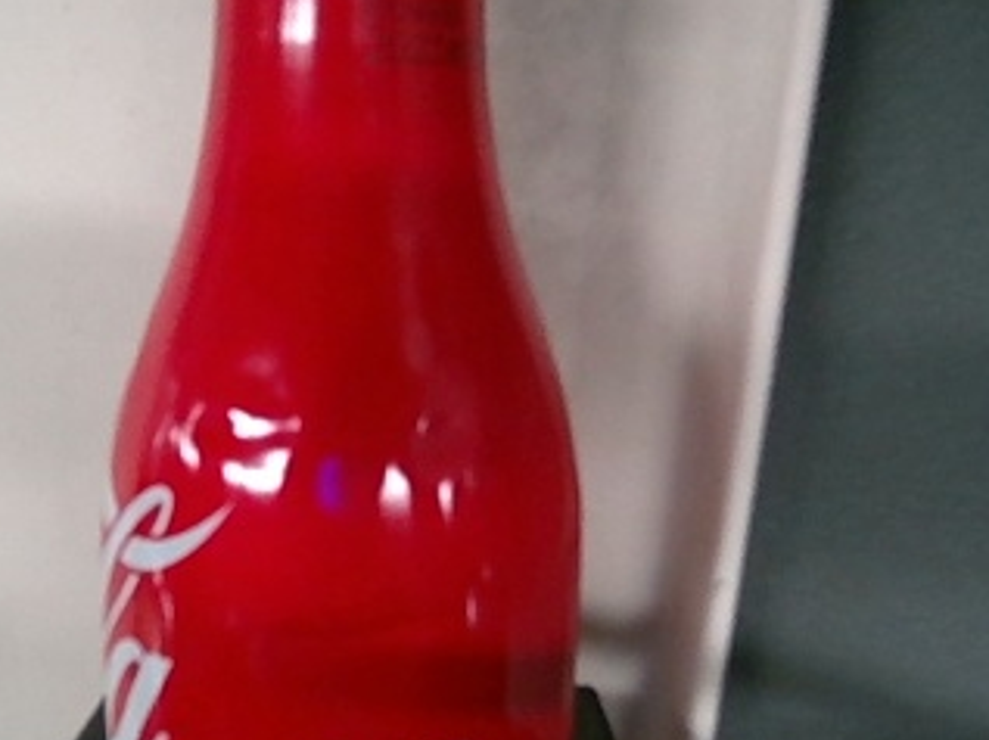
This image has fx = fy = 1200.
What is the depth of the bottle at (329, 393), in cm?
11.6
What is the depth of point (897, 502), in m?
0.162
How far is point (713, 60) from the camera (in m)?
0.159
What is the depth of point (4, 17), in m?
0.175
